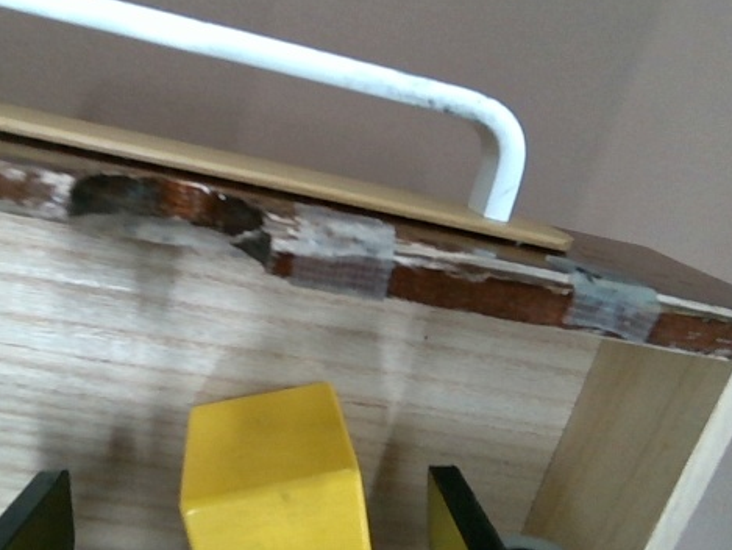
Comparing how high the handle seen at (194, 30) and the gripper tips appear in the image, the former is higher.
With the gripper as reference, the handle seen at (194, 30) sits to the left.
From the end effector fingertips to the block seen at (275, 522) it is 13 millimeters.
